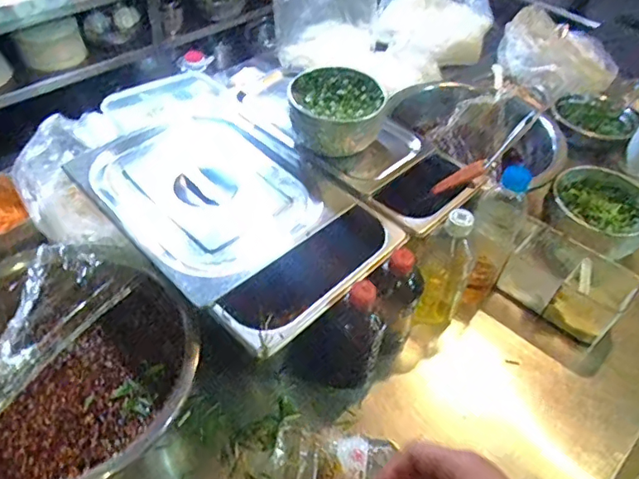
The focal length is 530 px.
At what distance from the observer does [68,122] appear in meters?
0.925

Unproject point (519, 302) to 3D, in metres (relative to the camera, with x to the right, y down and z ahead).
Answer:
(0.290, 0.092, 0.793)

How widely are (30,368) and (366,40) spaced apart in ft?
3.844

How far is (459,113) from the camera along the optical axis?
93.9cm

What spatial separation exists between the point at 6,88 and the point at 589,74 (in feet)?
6.081

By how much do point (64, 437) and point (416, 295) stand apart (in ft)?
1.420

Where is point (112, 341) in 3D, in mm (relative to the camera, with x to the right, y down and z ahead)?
(-253, 125, 637)

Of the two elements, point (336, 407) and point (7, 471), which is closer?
point (7, 471)

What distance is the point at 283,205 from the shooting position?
2.295 feet

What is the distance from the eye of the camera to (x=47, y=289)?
24.68 inches

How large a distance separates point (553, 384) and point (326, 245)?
36.0 centimetres

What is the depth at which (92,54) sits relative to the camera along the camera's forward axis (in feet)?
6.569

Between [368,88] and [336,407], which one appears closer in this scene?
[336,407]

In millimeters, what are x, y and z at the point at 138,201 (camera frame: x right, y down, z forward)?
(-238, -50, 686)

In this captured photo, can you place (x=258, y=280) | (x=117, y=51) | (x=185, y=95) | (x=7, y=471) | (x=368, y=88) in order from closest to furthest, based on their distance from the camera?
(x=7, y=471) < (x=258, y=280) < (x=368, y=88) < (x=185, y=95) < (x=117, y=51)

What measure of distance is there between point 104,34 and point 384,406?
1879mm

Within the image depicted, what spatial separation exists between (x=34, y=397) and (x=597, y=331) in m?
0.715

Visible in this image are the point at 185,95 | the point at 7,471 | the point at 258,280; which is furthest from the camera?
the point at 185,95

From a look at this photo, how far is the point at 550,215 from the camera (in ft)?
2.944

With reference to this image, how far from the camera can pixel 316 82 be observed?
78.4cm

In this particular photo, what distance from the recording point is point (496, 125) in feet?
3.093

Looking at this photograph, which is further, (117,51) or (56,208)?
(117,51)

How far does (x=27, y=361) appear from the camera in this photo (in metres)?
0.555
